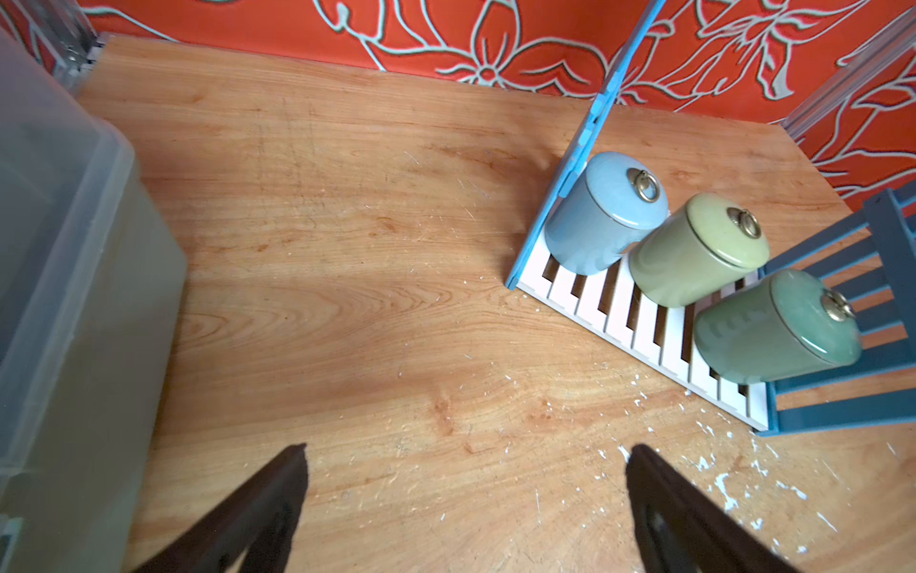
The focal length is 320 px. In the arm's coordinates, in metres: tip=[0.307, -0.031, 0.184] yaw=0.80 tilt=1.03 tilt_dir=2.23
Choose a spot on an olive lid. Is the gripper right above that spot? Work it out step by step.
Olive lid: pixel (726, 228)
Spot straight below the gripper: (411, 474)
Error right in the image: about 0.247 m
Error up in the image: about 0.170 m
Image right, in the arm's axes = (cos(yaw), sin(yaw)) = (cos(0.80), sin(0.80)) = (0.697, 0.717)
Image up, in the arm's axes = (-sin(yaw), cos(yaw)) = (-0.717, 0.697)
Move = error right * image right + error up * image up = 0.247 * (0.697, 0.717) + 0.170 * (-0.717, 0.697) = (0.050, 0.296) m
New position = tip + move = (0.307, -0.031) + (0.050, 0.296) = (0.357, 0.265) m
Distance to move = sqrt(0.050^2 + 0.296^2) = 0.300 m
Lined up (within 0.02 m)? 0.300 >= 0.02, so no
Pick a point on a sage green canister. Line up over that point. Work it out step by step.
Sage green canister: pixel (784, 329)
Spot straight below the gripper: (411, 474)
Error right in the image: about 0.290 m
Error up in the image: about 0.095 m
Image right, in the arm's axes = (cos(yaw), sin(yaw)) = (cos(0.80), sin(0.80)) = (0.697, 0.717)
Image up, in the arm's axes = (-sin(yaw), cos(yaw)) = (-0.717, 0.697)
Move = error right * image right + error up * image up = 0.290 * (0.697, 0.717) + 0.095 * (-0.717, 0.697) = (0.134, 0.274) m
New position = tip + move = (0.307, -0.031) + (0.134, 0.274) = (0.441, 0.243) m
Distance to move = sqrt(0.134^2 + 0.274^2) = 0.305 m
Lined up to begin with (within 0.02 m)? 0.305 >= 0.02, so no
